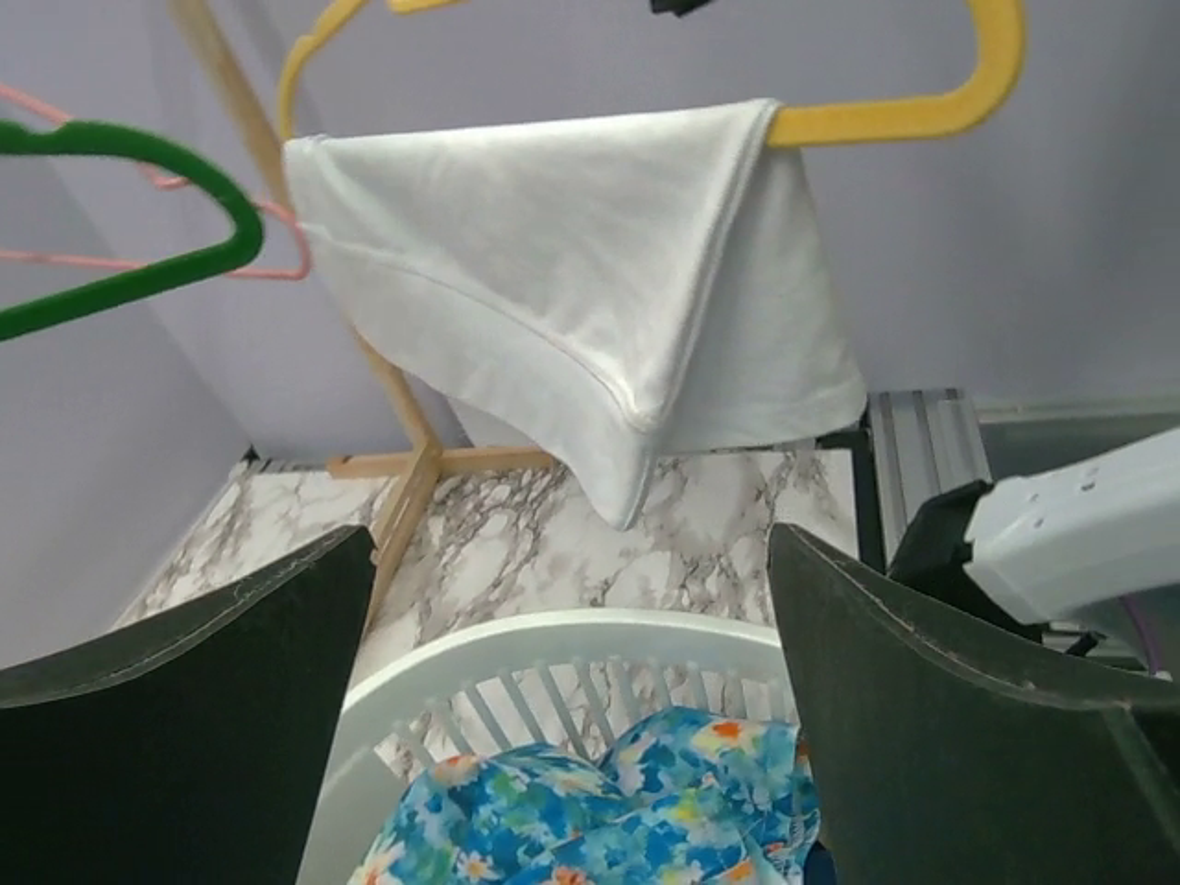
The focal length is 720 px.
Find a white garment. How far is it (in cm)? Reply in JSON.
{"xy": [613, 284], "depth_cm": 32.5}
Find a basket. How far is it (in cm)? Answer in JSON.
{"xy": [519, 686], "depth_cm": 43.6}
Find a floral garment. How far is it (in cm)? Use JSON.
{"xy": [703, 797], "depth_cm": 30.4}
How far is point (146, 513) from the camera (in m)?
0.785
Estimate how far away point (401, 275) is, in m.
0.418
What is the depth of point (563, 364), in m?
0.365
